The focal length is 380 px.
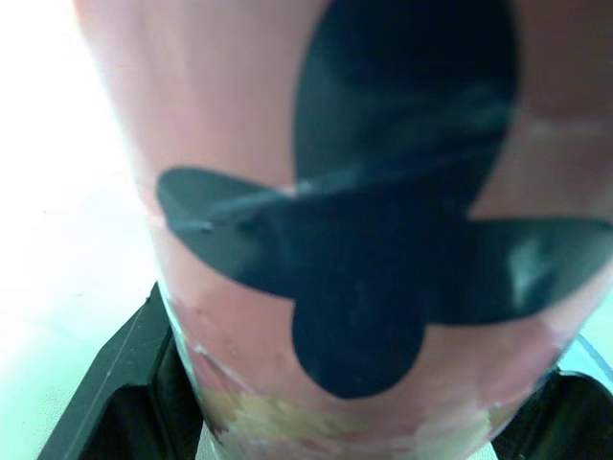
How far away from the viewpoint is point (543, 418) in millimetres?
64

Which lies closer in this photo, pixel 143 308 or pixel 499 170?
pixel 499 170

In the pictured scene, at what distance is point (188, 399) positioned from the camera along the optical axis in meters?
0.07

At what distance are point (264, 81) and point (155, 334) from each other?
48 mm

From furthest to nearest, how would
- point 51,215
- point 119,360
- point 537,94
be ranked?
point 51,215 → point 119,360 → point 537,94

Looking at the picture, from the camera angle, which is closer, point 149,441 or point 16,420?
point 149,441

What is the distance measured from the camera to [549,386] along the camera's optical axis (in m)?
0.06

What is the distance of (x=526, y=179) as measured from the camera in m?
0.04

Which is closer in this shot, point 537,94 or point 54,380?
point 537,94

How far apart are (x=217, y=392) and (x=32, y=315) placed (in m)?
0.08

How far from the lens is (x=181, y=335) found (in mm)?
61

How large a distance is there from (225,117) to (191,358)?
0.130 feet

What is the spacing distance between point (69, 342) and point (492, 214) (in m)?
0.11

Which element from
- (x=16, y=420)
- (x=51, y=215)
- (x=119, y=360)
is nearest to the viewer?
(x=119, y=360)

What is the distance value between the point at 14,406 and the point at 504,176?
111 mm

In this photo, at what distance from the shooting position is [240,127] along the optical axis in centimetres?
4.4

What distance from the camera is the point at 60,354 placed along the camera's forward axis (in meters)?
0.10

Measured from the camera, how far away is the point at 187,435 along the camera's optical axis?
0.07m

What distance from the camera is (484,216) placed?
0.150 feet

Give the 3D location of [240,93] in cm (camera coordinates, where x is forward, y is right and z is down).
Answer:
(4.2, -0.8, -1.5)

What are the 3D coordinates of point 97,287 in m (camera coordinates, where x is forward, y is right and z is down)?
(0.111, -0.063, 0.017)

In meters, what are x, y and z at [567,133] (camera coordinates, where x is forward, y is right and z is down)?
(0.043, 0.030, -0.011)
